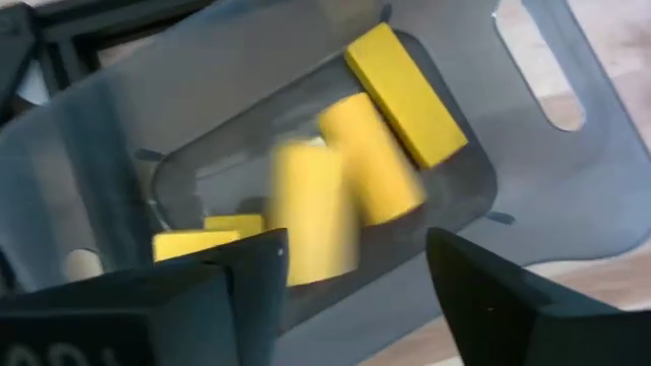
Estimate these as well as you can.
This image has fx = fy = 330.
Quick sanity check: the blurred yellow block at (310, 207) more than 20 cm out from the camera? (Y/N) N
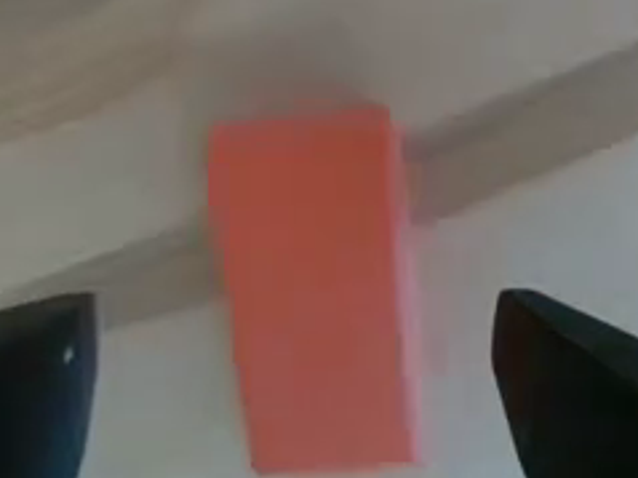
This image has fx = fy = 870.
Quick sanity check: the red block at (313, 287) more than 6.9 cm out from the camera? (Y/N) Y
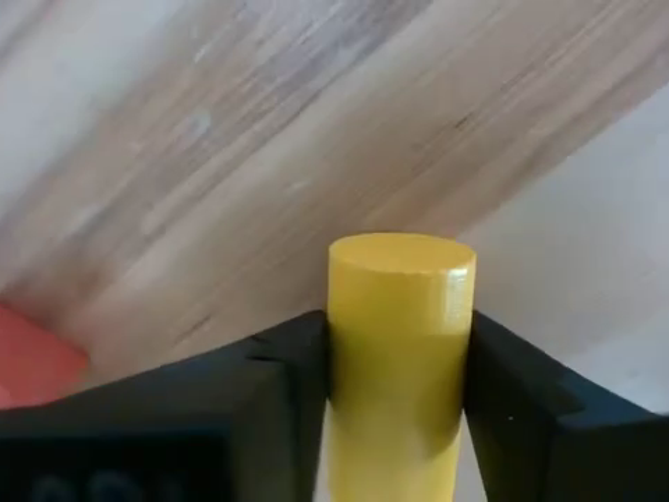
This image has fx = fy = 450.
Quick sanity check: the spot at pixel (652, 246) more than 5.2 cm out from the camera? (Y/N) Y
